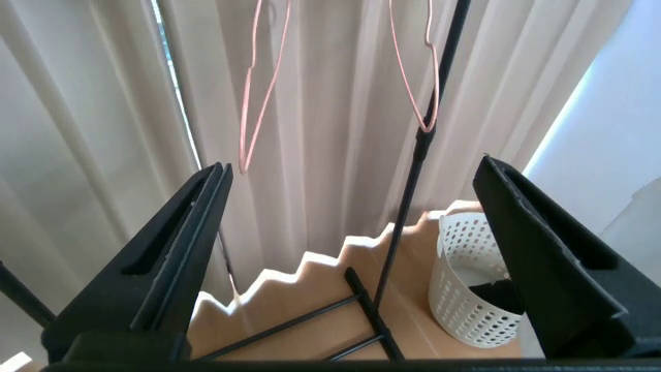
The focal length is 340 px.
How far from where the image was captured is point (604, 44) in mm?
1184

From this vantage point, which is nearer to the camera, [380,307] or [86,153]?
[86,153]

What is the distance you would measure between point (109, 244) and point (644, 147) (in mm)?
1733

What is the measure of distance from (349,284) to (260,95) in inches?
33.47

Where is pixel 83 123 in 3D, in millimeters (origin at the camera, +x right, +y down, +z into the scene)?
(-475, -121, 659)

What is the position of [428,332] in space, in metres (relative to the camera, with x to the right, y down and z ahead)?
(0.369, 0.532, 1.217)

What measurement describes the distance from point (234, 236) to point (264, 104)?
1.482 feet

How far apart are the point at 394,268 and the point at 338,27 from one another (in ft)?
3.25

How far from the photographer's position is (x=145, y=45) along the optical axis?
0.61 m

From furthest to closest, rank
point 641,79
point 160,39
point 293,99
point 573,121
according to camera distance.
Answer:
point 573,121 > point 641,79 > point 293,99 > point 160,39

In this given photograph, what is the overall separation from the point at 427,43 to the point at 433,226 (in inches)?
37.69

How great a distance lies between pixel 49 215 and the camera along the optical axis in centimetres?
76.6

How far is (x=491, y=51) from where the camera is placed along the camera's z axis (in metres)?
1.01

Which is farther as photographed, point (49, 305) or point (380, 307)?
point (380, 307)

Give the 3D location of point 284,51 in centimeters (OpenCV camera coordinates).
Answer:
(-9.3, -30.0, 75.8)

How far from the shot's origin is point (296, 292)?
4.292 ft

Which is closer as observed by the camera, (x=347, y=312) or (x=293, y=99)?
(x=293, y=99)

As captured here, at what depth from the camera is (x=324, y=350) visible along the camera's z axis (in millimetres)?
1154

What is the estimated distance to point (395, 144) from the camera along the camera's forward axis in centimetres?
111.7

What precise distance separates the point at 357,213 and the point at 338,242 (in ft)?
0.46

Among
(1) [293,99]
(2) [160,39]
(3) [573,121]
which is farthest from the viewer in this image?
(3) [573,121]

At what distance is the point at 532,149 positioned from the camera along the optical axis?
151.8cm

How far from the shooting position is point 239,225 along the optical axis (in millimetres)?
1037
